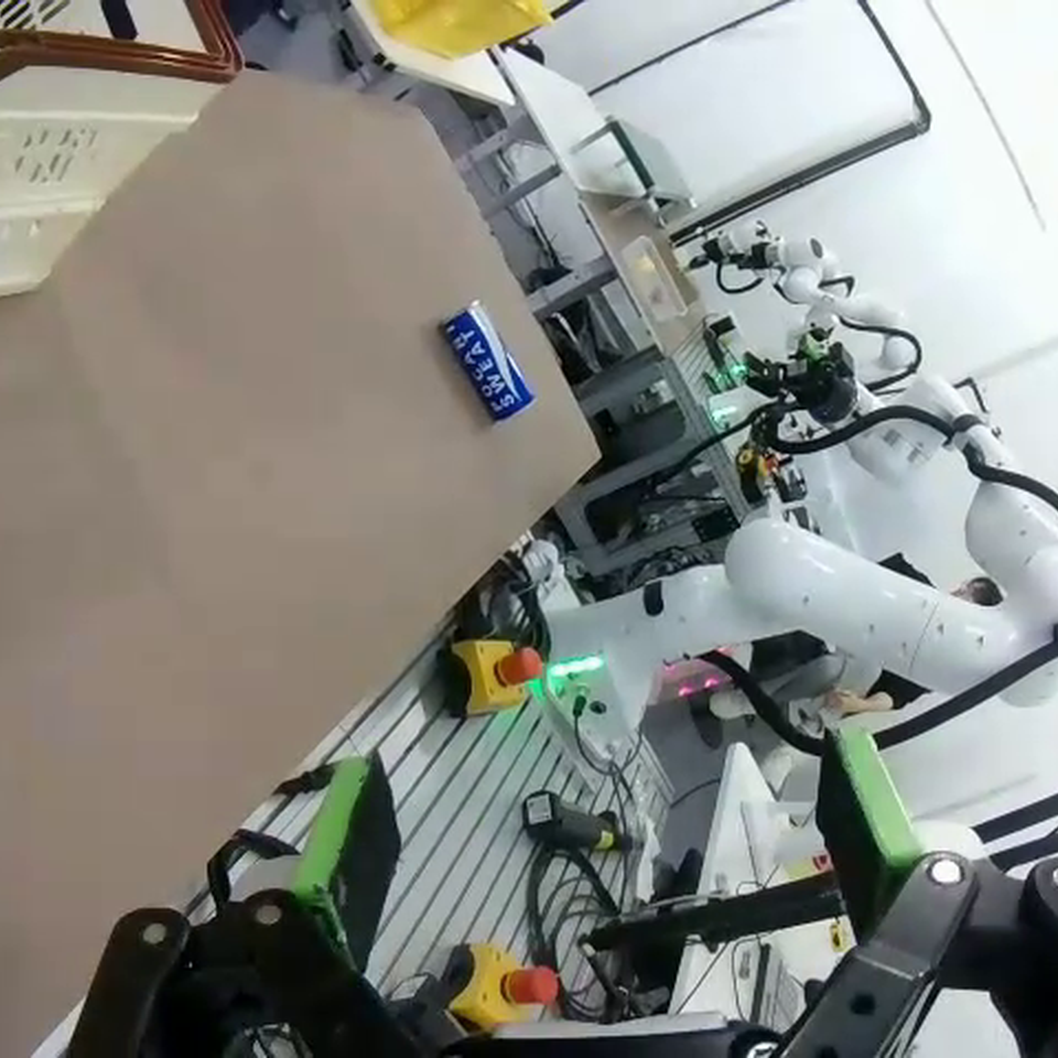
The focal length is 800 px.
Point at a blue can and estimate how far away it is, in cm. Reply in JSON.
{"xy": [483, 358], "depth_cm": 87.2}
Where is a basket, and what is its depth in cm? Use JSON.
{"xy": [474, 31], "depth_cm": 117.1}
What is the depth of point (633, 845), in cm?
108.2
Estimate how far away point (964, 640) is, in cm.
85.8
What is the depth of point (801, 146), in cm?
376.4
